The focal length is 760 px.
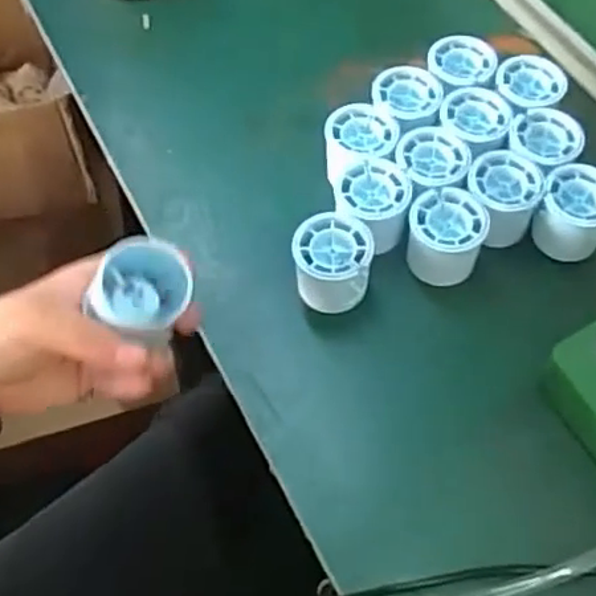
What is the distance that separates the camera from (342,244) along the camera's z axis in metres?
0.534

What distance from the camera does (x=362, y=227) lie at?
53.6cm

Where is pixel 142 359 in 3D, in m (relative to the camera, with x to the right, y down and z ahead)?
(-0.084, 0.033, 0.420)

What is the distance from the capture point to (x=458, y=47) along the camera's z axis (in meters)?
0.618

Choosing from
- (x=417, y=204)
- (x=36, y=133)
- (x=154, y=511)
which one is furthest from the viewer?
(x=36, y=133)

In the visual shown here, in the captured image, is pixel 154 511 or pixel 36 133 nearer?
pixel 154 511

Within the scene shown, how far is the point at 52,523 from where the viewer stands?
68.5 centimetres

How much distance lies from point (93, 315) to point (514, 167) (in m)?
0.318

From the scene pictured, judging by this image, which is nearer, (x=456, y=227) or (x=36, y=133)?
(x=456, y=227)

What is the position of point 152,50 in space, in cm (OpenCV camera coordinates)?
(-13.5, -23.2, 70.9)

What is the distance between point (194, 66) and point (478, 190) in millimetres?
307

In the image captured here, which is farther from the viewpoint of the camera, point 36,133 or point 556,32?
point 36,133

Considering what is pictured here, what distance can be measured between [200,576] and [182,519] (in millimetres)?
67

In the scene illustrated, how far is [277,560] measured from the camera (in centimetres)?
58.9

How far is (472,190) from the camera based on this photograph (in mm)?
545

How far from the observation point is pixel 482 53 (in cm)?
61.2

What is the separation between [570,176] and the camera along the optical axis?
54.8 cm

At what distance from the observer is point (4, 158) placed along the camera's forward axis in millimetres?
1125

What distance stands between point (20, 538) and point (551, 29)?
656mm

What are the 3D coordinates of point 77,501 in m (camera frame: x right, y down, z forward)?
(-0.197, 0.182, 0.707)

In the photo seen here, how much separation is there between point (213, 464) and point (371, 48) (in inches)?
15.91

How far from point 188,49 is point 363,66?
0.545 feet

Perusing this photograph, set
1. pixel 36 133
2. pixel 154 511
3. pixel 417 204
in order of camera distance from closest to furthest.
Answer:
pixel 417 204, pixel 154 511, pixel 36 133
